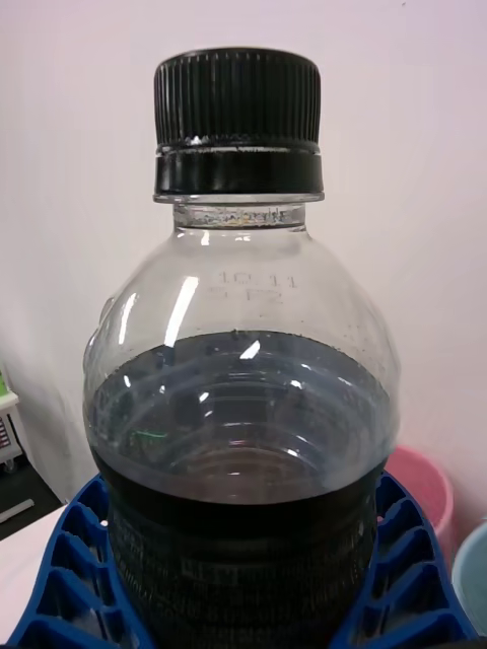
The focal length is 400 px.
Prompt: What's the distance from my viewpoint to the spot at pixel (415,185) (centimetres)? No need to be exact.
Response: Roughly 32 cm.

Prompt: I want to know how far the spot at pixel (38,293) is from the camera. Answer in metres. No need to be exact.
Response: Roughly 1.16 m.

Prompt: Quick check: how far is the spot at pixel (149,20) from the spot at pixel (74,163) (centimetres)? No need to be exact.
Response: Roughly 35 cm.

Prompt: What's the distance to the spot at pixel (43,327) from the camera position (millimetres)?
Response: Roughly 1223 mm.

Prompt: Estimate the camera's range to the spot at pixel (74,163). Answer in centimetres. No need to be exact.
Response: Roughly 76 cm.

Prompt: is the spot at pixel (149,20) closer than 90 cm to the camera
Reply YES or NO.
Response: YES.

